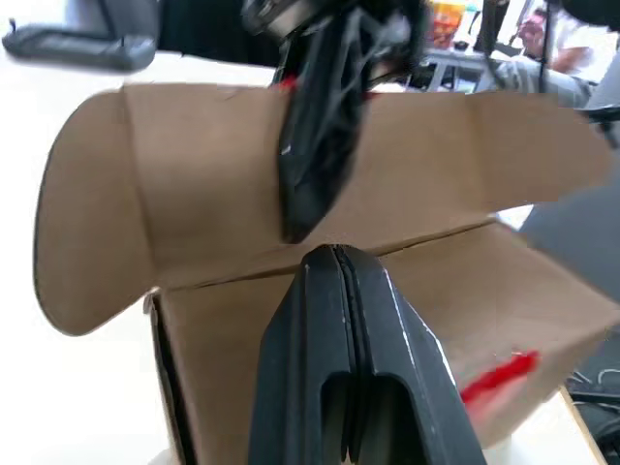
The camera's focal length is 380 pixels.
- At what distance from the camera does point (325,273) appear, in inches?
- 3 in
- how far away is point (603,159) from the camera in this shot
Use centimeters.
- 14 cm
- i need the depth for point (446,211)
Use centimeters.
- 15 cm
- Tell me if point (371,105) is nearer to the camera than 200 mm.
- yes
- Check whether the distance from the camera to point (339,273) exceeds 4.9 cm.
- yes
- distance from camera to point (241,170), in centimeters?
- 11 cm
